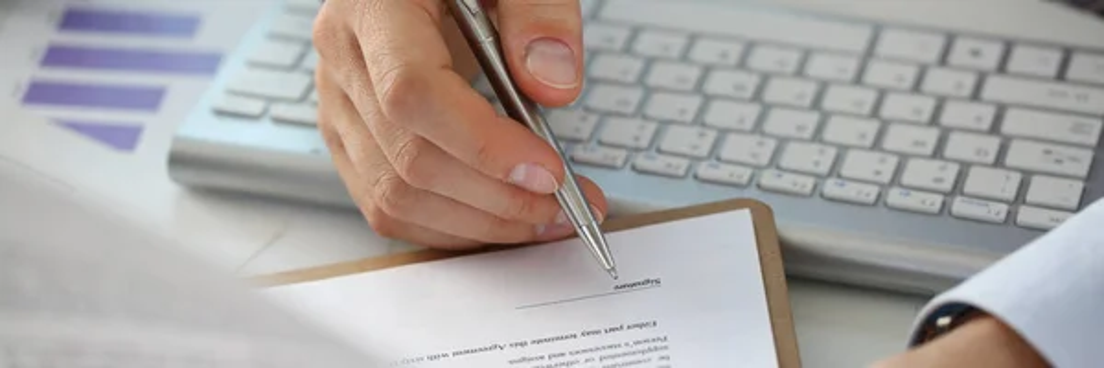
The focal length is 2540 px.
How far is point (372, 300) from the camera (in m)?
0.734
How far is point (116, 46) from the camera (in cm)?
88.0
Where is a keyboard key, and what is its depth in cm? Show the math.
Pixel: (1051, 126)
Endpoints: (1003, 122), (1099, 133)
Span in the image = sqrt((1099 - 1003)**2 + (133 - 122)**2) = 97 px
True span ~ 2.9 cm
Distance from the camera = focal length * true span / span in the image = 2540 * 2.9 / 97 = 75.9 cm
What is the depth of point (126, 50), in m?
0.879
